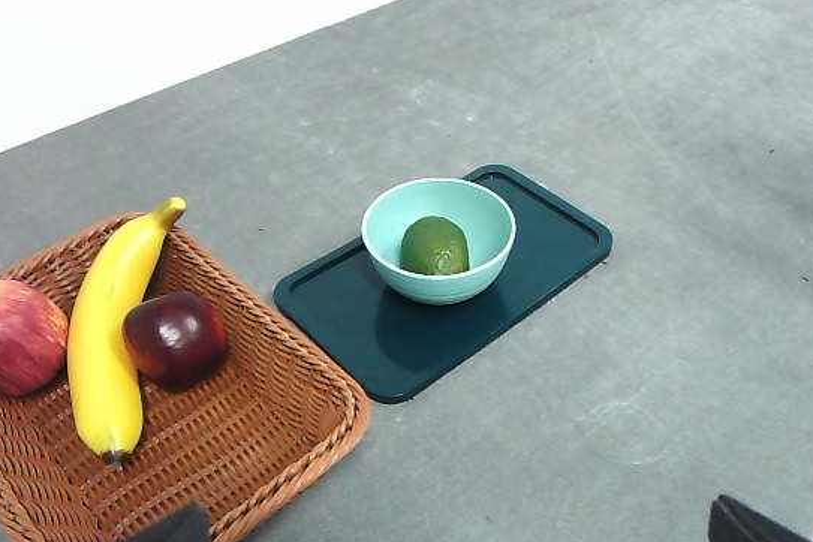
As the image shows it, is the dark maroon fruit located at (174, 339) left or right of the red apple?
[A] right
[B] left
[A] right
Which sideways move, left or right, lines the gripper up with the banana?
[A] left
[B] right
[A] left
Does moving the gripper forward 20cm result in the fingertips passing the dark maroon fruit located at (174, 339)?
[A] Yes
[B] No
[B] No
